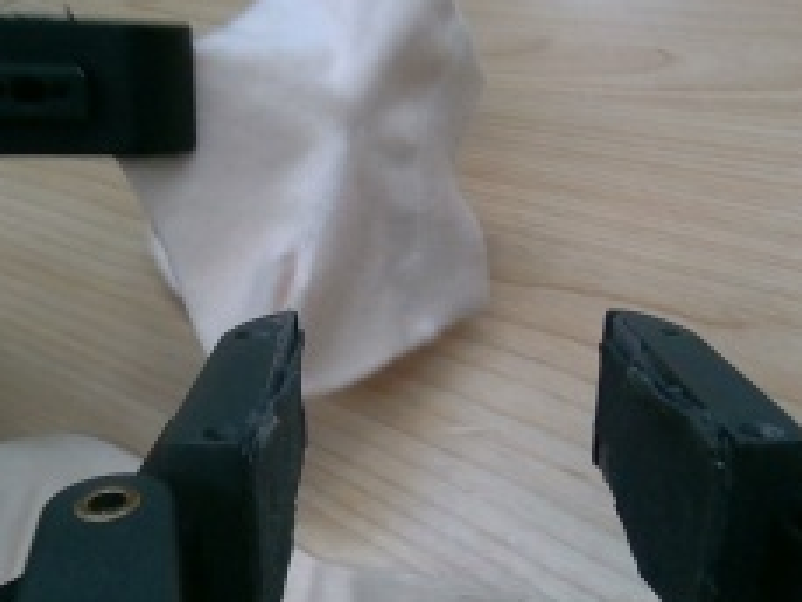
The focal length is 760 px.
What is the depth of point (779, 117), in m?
0.203
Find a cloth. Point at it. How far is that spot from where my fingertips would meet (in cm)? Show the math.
Where the fingertips would meet: pixel (451, 376), depth ≈ 11.2 cm
Cloth: pixel (313, 218), depth ≈ 15.3 cm
Forward = object depth − fingertip depth = 15.3 − 11.2 = 4.1 cm
Right of the fingertips ≈ -2.4 cm
Down from the fingertips ≈ -2.9 cm
Distance = √(forward² + right² + down²) = √(4.1² + (-2.4)² + (-2.9)²) = 5.6 cm
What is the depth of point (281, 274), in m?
0.155
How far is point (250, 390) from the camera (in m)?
0.083
